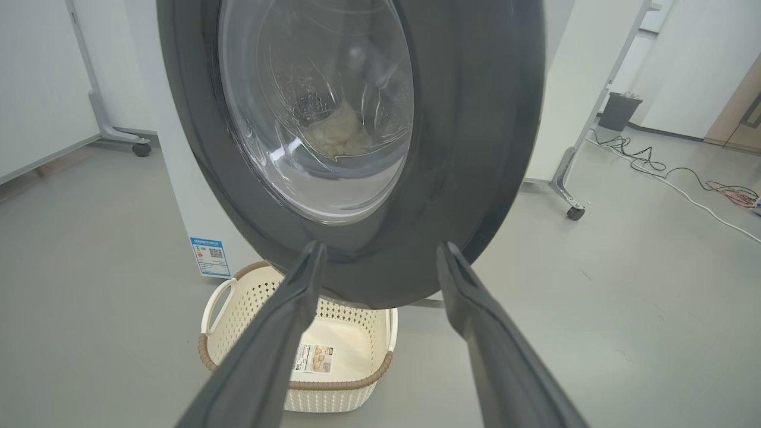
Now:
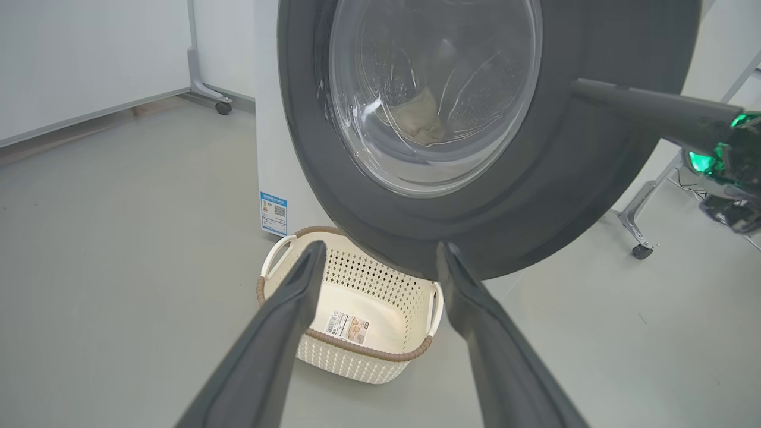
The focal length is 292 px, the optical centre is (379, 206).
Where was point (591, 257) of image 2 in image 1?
[533, 229]
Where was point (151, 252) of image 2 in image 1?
[79, 329]
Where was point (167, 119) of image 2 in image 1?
[77, 174]
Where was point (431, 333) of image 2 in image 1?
[391, 348]
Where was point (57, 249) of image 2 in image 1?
out of view
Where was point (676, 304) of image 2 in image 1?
[613, 255]
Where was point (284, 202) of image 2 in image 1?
[218, 243]
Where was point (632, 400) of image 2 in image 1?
[591, 356]
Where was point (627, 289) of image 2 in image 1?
[569, 251]
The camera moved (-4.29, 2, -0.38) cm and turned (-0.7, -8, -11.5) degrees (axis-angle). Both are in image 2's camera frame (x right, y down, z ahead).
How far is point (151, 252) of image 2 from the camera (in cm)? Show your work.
Match in image 1: (79, 329)
Lens distortion: too large to triangulate
Estimated depth ≈ 62.9 cm
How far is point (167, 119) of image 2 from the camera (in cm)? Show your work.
Match in image 1: (77, 174)
Lens distortion: too large to triangulate
Estimated depth ≈ 114.3 cm
